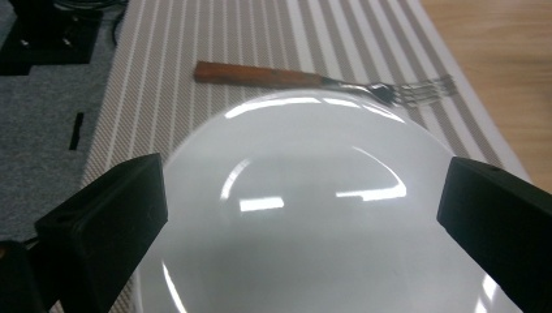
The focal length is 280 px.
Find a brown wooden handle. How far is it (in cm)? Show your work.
Pixel: (215, 73)
Edges: (196, 71), (320, 83)
Size in the image = √((320 − 196)² + (83 − 71)²) = 125 px
Real size ≈ 9.9 cm
Depth = focal length × real size ÷ size in the image = 280 × 9.9 ÷ 125 = 22.2 cm
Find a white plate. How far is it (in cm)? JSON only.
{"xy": [303, 232], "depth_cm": 16.6}
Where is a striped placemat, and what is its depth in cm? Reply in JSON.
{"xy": [356, 41], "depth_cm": 26.6}
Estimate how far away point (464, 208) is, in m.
0.080
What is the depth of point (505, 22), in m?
0.306
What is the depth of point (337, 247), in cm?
16.3
